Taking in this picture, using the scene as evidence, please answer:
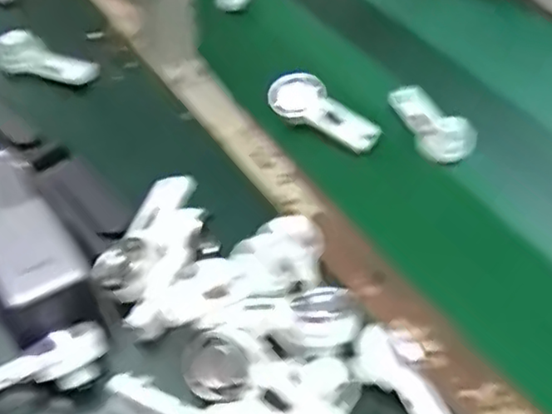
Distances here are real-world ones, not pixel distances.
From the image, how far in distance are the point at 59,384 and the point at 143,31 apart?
352mm

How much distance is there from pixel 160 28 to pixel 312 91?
0.15 meters

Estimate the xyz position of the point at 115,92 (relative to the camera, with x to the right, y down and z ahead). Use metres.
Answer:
(-0.141, -0.101, 0.580)

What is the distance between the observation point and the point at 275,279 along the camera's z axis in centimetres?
40.1

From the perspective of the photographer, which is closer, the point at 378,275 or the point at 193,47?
the point at 378,275

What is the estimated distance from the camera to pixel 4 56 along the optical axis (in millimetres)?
587

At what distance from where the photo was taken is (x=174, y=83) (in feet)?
1.94

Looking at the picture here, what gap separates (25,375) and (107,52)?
1.155ft

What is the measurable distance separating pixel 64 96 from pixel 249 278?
0.28 metres

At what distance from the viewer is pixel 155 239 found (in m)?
0.43

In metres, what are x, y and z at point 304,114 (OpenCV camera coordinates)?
(0.024, -0.078, 0.550)

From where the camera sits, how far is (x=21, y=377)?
36.4cm

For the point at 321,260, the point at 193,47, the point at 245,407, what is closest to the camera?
the point at 245,407

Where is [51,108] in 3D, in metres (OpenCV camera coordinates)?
(-0.189, -0.083, 0.554)

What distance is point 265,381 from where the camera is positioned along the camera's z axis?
374 mm

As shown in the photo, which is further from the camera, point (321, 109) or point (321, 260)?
point (321, 109)

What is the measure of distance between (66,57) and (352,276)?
1.104ft

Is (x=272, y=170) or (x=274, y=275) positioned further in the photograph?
(x=272, y=170)

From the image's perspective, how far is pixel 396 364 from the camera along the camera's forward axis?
1.249 ft

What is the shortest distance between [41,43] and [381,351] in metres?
0.41

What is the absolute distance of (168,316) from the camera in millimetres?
399

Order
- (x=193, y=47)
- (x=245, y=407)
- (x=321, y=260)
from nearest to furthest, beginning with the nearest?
(x=245, y=407)
(x=321, y=260)
(x=193, y=47)

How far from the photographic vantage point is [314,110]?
0.55 metres
